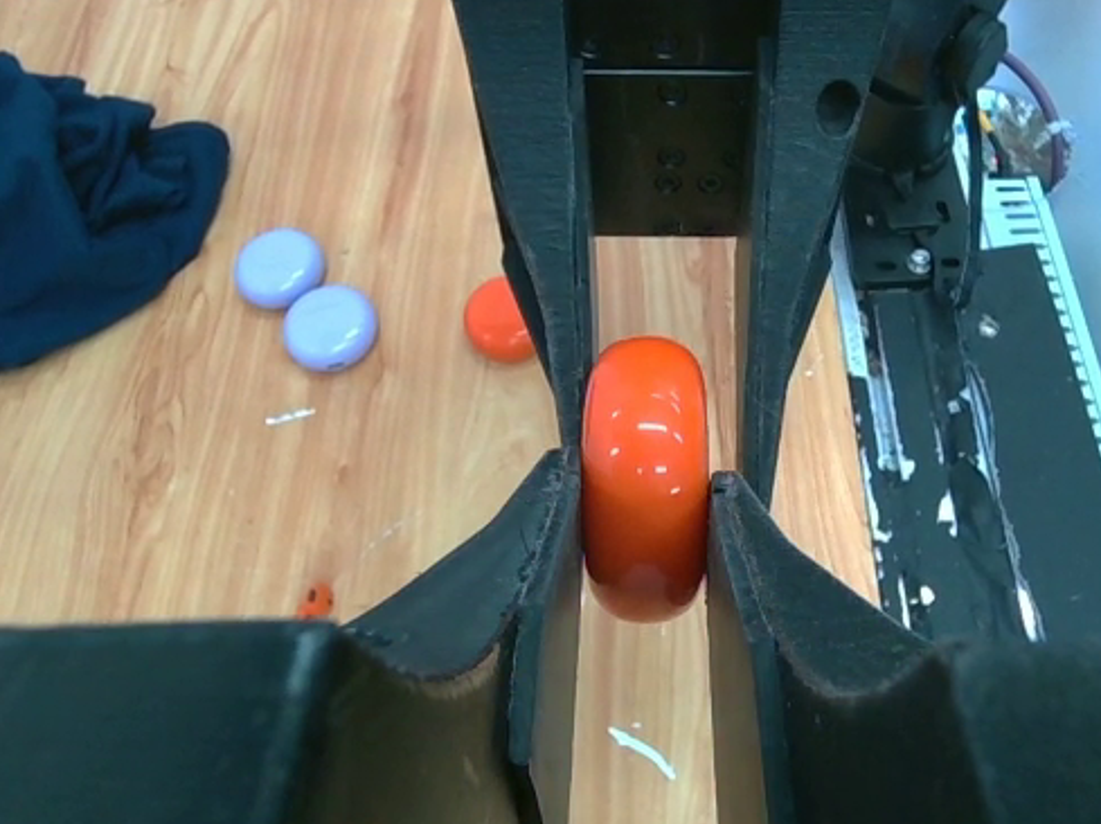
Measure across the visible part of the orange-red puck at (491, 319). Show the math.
Actual span ≈ 4.4 cm
Edges: (479, 289), (509, 362)
Span in the image = sqrt((509 - 479)^2 + (362 - 289)^2) = 79 px
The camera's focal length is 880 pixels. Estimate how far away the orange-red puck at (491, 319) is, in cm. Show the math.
Distance = focal length * actual span / span in the image = 880 * 4.4 / 79 = 49.0 cm
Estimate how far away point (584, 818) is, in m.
0.365
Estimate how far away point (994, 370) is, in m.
0.452
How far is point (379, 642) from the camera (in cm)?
7.1
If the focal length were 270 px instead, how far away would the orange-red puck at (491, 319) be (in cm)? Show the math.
Distance = focal length * actual span / span in the image = 270 * 4.4 / 79 = 15.0 cm
